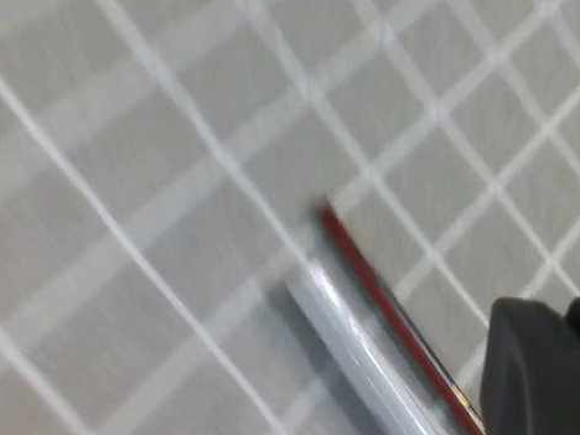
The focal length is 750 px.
### how far away is the surface at (493,356) from the surface at (431,364)
A: 1.102 m
B: 0.323 m
C: 0.174 m
D: 0.596 m
C

### What's the depth of the surface at (418,149) in this frame?
A: 0.310 m
B: 0.667 m
A

### Roughly how far is the surface at (418,149) from the surface at (115,79) in the actual scene?
A: 0.468 m
B: 0.066 m
C: 0.126 m
D: 0.243 m
C

### Camera-to-surface at (166,343) range?
A: 0.490 m
B: 0.246 m
B

### Which is the more distant of the surface at (471,195) and the surface at (115,79)?
A: the surface at (115,79)
B: the surface at (471,195)
B

### Range to the surface at (493,356)?
A: 0.063 m
B: 0.036 m
C: 0.112 m
C

